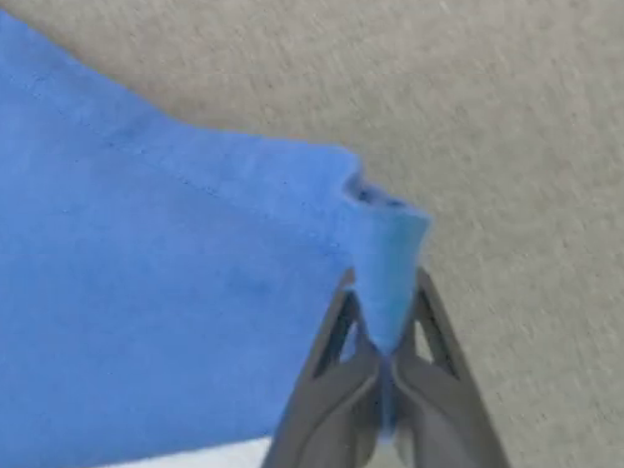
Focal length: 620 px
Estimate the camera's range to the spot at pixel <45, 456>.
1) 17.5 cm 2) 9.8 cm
1)
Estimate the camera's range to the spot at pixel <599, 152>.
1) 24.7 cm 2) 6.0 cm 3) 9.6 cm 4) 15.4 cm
4)
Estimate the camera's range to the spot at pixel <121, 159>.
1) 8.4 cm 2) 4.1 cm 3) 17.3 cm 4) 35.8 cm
3)
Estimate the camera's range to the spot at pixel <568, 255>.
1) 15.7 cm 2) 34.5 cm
1)
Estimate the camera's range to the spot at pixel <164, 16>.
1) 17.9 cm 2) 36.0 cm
1)
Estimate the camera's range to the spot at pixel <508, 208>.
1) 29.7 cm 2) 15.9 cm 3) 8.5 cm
2)
